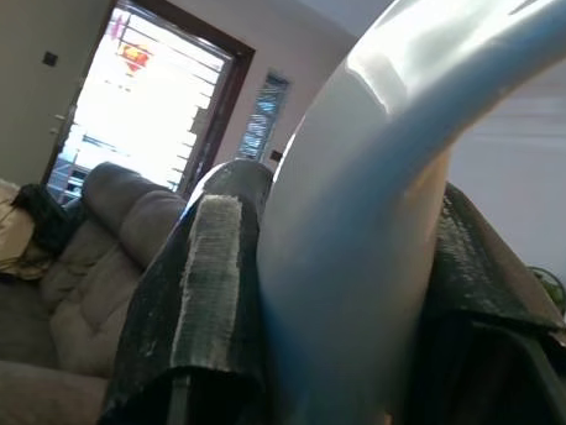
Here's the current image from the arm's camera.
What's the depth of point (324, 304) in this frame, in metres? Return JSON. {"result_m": 0.059}
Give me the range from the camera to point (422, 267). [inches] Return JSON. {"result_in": 2.4}
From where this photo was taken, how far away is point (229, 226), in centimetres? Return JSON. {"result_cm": 6.6}
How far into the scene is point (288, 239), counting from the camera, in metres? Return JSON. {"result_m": 0.059}
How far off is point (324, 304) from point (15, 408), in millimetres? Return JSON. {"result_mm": 984}
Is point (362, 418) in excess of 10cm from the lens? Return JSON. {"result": false}
